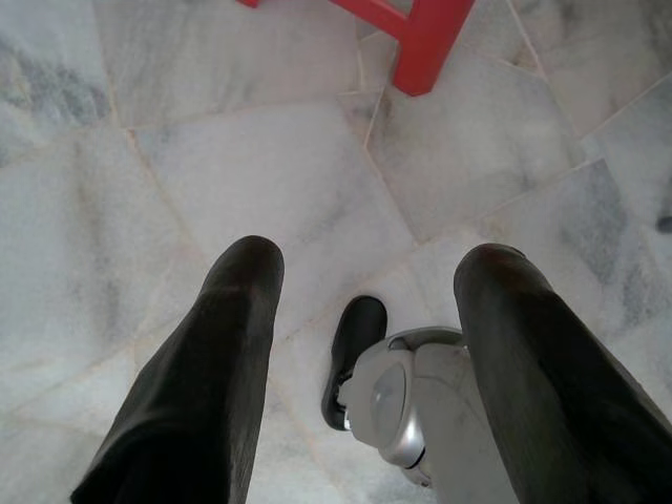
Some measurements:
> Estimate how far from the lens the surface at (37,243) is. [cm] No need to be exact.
61
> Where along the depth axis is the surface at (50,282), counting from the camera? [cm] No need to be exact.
61
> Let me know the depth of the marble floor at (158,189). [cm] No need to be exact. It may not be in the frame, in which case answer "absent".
63
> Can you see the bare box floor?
No
